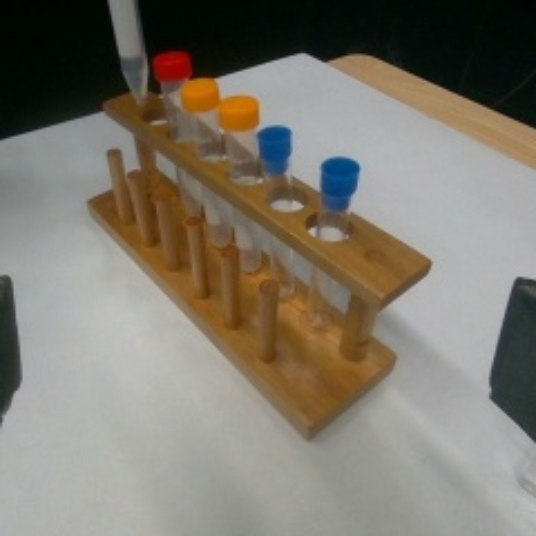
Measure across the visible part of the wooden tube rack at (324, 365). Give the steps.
True size ≈ 24.9 cm
Edge pixels: (122, 96), (388, 371)
Size in the image = √((388 − 122)² + (371 − 96)²) = 383 px
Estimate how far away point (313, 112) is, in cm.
48.8
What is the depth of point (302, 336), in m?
0.274
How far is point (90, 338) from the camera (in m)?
0.302
